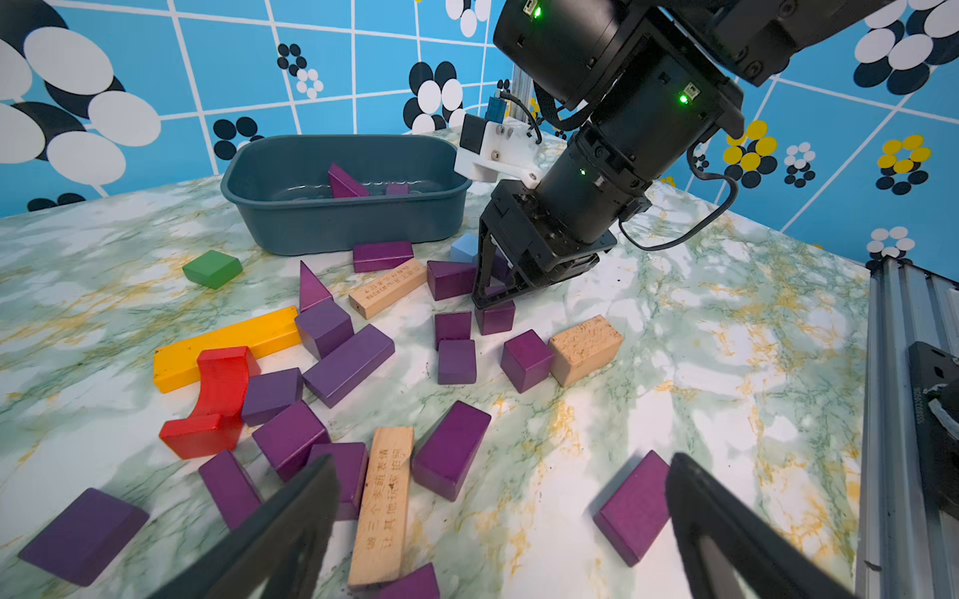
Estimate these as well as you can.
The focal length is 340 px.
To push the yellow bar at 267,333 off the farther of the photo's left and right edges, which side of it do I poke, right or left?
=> Left
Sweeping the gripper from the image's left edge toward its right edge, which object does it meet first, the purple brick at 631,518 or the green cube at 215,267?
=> The green cube
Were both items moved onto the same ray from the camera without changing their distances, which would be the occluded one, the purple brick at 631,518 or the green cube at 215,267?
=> The green cube
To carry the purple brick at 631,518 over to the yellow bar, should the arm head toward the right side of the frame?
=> No
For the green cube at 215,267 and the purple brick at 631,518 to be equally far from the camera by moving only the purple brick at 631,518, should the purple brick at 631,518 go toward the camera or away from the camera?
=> Away from the camera
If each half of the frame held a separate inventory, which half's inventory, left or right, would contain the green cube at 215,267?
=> Left
